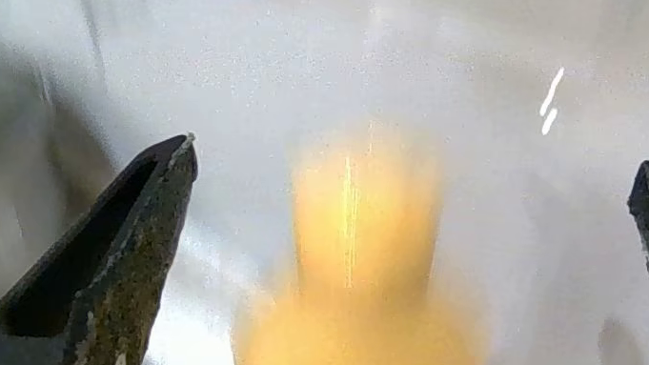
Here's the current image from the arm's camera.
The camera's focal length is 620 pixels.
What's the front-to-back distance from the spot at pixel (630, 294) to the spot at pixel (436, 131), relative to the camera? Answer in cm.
4
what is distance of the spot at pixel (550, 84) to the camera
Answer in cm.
25
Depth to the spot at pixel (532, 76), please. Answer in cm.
26
